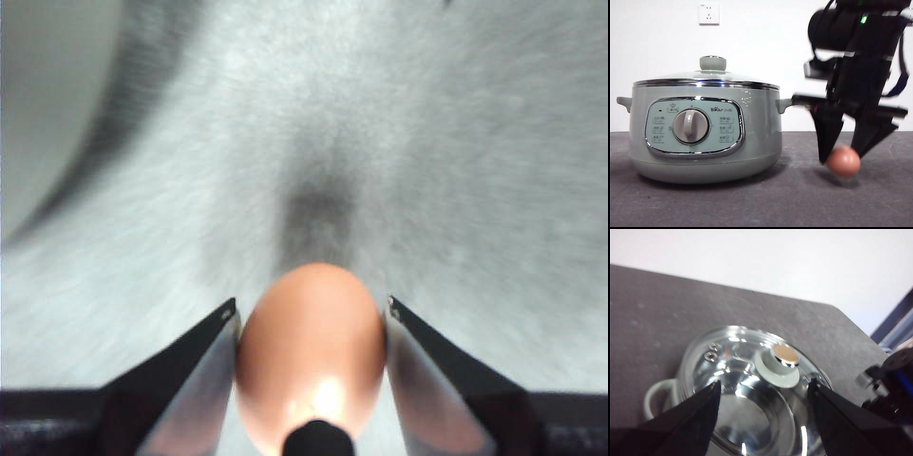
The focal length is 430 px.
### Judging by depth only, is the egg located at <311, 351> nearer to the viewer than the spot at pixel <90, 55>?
yes

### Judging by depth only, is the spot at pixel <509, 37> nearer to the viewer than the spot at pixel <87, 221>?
yes

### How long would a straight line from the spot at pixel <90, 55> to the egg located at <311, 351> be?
That's roughly 10.6 centimetres.

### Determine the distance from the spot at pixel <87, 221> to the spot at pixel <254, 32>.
That's roughly 9.4 centimetres.

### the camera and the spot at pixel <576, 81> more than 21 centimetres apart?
no

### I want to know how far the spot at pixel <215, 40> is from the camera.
15.2 centimetres from the camera.

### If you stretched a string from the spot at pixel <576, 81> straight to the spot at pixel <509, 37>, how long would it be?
Roughly 2.6 centimetres in a straight line.

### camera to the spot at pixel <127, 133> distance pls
I'd estimate 15.9 centimetres.

